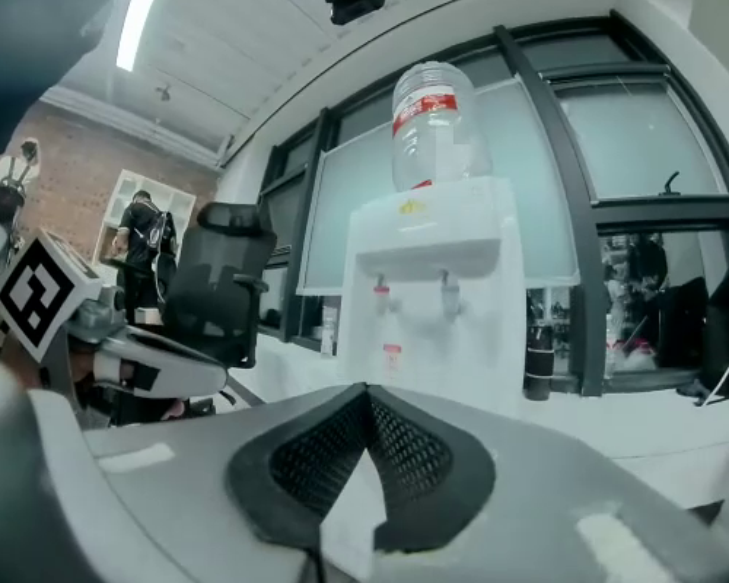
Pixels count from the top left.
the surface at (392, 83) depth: 136 centimetres
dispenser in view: 1
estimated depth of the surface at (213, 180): 260 centimetres
